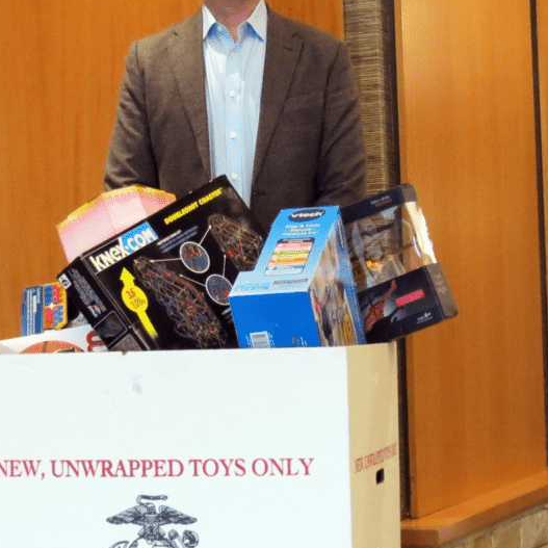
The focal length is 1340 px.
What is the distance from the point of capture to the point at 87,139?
3.19 m

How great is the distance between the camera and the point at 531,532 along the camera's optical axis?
371 centimetres

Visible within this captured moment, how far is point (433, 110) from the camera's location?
3214mm

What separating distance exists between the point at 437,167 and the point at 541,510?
1149 millimetres

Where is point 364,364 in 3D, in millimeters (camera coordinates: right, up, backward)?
(107, -107, -1585)

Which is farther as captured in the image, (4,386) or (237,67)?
(237,67)

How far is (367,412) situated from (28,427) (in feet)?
1.33

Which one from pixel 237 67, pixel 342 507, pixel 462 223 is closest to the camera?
pixel 342 507

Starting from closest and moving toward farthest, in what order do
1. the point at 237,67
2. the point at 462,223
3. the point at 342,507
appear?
the point at 342,507 → the point at 237,67 → the point at 462,223

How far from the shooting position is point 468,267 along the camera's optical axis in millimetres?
3417

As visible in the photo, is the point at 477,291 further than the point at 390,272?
Yes

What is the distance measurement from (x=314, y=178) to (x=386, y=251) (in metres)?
0.83

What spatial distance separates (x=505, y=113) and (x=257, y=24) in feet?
4.91

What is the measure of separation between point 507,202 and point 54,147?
4.39 feet

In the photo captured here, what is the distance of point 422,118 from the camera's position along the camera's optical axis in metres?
3.14

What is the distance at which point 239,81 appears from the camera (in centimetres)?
256

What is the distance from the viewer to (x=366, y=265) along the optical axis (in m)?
1.76

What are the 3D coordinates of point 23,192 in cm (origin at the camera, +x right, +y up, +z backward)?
(-61, 20, -322)

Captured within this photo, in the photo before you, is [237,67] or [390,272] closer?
[390,272]

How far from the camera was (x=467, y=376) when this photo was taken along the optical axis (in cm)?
338

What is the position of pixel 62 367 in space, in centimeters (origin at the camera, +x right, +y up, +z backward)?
(-25, -11, -157)

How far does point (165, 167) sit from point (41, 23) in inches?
33.3

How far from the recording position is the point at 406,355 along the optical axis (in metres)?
3.02
